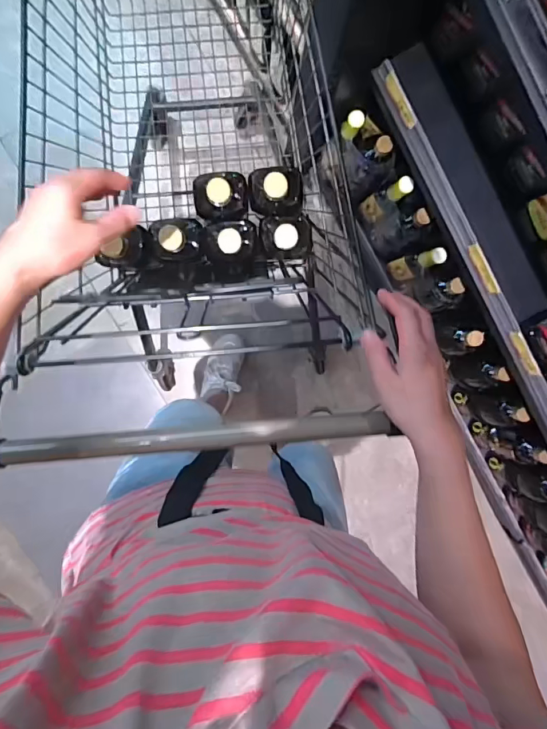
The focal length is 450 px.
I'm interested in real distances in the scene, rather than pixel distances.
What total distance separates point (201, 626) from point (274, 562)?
6.0 centimetres

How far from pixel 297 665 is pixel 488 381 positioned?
0.905 m

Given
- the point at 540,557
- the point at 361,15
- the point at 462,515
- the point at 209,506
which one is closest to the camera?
the point at 462,515

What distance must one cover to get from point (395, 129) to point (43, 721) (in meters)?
0.910

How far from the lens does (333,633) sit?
24.3 cm

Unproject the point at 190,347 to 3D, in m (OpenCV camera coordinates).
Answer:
(-0.240, -0.051, 1.296)

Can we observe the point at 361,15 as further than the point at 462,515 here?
Yes

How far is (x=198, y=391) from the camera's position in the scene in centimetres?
130.4

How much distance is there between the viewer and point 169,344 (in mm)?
1305

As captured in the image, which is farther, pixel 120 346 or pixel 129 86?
pixel 120 346

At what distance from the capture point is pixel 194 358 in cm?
131.3

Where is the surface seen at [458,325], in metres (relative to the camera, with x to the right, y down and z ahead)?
(0.432, -0.090, 1.044)

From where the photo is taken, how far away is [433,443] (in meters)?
0.416

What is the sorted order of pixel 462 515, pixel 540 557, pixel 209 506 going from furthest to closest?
pixel 540 557 → pixel 209 506 → pixel 462 515

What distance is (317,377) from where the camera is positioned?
1330 mm

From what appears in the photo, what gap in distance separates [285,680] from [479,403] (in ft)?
3.280

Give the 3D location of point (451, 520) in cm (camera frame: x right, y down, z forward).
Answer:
(16.1, 14.1, 40.5)

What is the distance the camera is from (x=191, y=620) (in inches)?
9.29

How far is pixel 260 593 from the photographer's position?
0.252 metres

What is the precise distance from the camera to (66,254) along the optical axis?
14.37 inches

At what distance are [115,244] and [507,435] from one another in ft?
3.178

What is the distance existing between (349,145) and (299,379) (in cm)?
62.8

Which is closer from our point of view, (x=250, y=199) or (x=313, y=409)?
(x=250, y=199)
